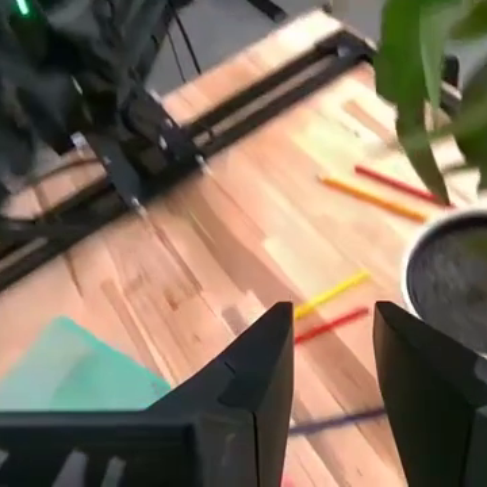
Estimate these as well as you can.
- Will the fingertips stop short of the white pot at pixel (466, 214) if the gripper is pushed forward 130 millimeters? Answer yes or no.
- yes
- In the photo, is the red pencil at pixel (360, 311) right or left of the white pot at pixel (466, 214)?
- left
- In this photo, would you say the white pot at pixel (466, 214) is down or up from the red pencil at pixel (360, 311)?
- up
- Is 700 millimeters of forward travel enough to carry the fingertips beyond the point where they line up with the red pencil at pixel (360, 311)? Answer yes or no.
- yes
